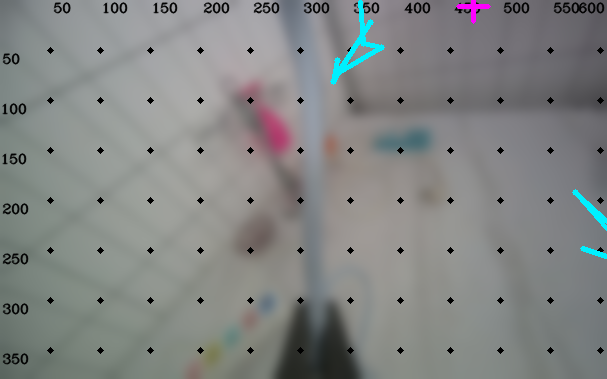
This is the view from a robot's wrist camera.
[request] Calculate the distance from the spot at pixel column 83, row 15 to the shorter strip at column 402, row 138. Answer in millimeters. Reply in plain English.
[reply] Looks like 682 mm.
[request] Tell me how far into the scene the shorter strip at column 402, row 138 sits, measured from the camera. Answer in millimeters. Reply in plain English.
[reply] The camera is 578 mm from the shorter strip at column 402, row 138.
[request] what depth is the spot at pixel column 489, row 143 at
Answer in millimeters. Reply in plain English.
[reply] Depth: 501 mm.
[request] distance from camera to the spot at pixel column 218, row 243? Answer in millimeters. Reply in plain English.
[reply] Around 613 mm.
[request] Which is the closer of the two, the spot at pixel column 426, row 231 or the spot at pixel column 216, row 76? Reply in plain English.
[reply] The spot at pixel column 426, row 231 is the nearer one.
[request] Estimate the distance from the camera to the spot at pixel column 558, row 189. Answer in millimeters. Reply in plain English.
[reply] Somewhere near 379 mm.
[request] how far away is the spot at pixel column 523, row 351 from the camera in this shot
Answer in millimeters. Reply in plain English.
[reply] The camera is 269 mm from the spot at pixel column 523, row 351.
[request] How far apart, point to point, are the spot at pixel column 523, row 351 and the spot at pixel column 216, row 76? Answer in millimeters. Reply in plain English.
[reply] I get 718 mm.
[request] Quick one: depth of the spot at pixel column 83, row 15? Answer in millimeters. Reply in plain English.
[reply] Roughly 361 mm from the viewpoint.
